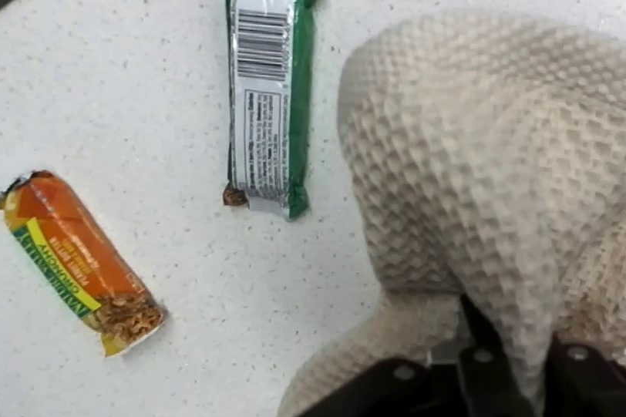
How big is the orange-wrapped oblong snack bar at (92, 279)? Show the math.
Real size ≈ 12.3 cm
Endpoints: (17, 179), (138, 340)
Size in pixels = √((138 - 17)² + (340 - 179)²) = 201 px
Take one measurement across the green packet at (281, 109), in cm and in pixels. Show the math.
Real size ≈ 4.1 cm
Endpoints: (232, 108), (309, 110)
Size in pixels = √((309 - 232)² + (110 - 108)²) = 77 px
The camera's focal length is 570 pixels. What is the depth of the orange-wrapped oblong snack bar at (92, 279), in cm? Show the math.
Depth = focal length · real size / size in pixels = 570 · 12.3 / 201 = 34.9 cm
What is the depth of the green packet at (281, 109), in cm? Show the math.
Depth = focal length · real size / size in pixels = 570 · 4.1 / 77 = 30.4 cm
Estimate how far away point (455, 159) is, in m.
0.13
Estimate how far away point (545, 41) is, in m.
0.14
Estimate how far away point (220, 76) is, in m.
0.32
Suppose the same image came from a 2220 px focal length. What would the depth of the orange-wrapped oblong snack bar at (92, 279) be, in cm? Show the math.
Depth = focal length · real size / size in pixels = 2220 · 12.3 / 201 = 135.9 cm
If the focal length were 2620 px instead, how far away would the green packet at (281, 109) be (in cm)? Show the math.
Depth = focal length · real size / size in pixels = 2620 · 4.1 / 77 = 139.5 cm
